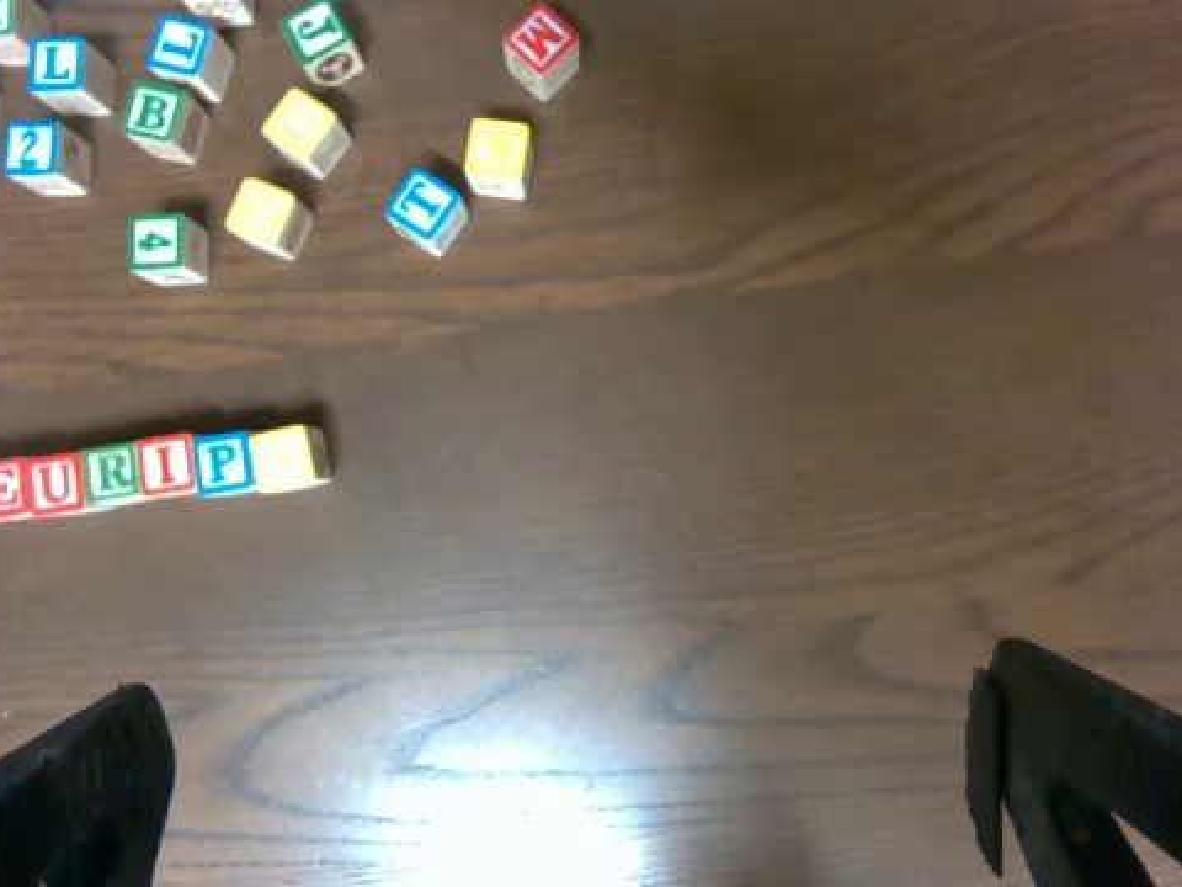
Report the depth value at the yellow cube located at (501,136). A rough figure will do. Approximately 41 cm
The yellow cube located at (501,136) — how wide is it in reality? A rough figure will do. Approximately 3 cm
